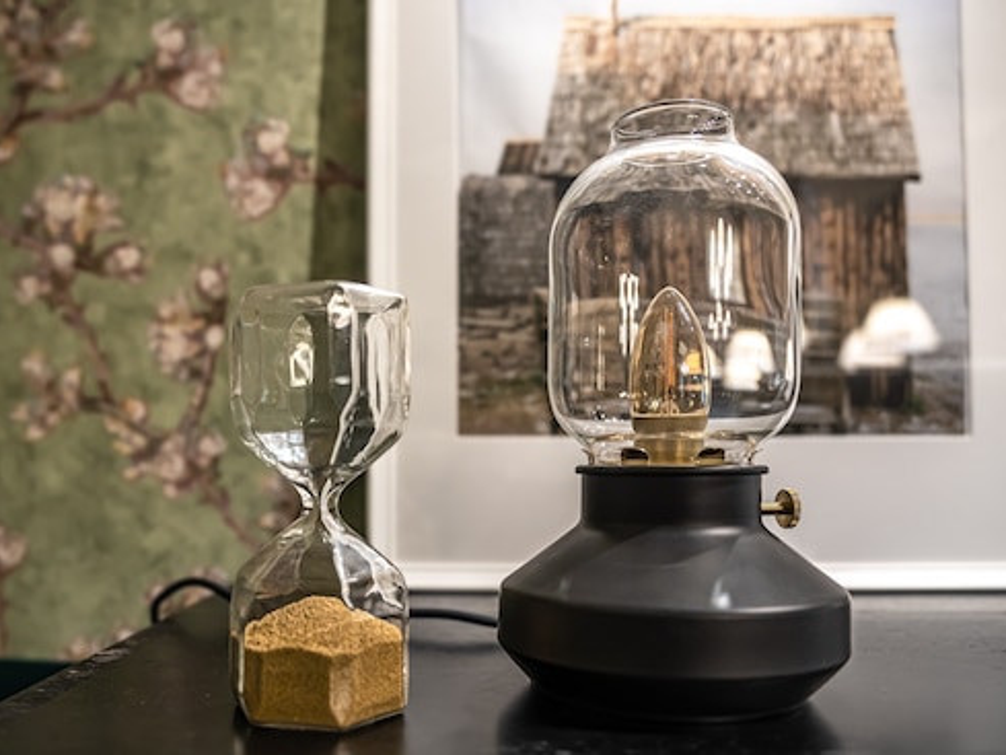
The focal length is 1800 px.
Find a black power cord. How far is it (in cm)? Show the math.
Location: (225, 597)
Opposite edges: (159, 593), (496, 622)
Apparent span = √((496 - 159)² + (622 - 593)²) = 338 px
True span ≈ 17.2 cm
Distance from the camera = focal length · true span / apparent span = 1800 · 17.2 / 338 = 91.6 cm
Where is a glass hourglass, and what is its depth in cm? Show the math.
Location: (317, 558)
Opposite edges: (317, 727), (321, 282)
Apparent span = √((321 - 317)² + (727 - 282)²) = 445 px
True span ≈ 16.7 cm
Distance from the camera = focal length · true span / apparent span = 1800 · 16.7 / 445 = 67.6 cm
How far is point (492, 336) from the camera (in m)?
1.03
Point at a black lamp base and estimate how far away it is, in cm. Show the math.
Location: (673, 603)
Opposite edges: (505, 583), (846, 620)
Apparent span = √((846 - 505)² + (620 - 583)²) = 343 px
True span ≈ 12.4 cm
Distance from the camera = focal length · true span / apparent span = 1800 · 12.4 / 343 = 65.1 cm
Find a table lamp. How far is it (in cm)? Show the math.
Location: (677, 441)
Opposite edges: (677, 101), (677, 718)
Apparent span = 718 - 101 = 617 px
True span ≈ 23.7 cm
Distance from the camera = focal length · true span / apparent span = 1800 · 23.7 / 617 = 69.1 cm
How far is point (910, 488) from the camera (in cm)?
99.6
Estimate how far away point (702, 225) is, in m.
0.78
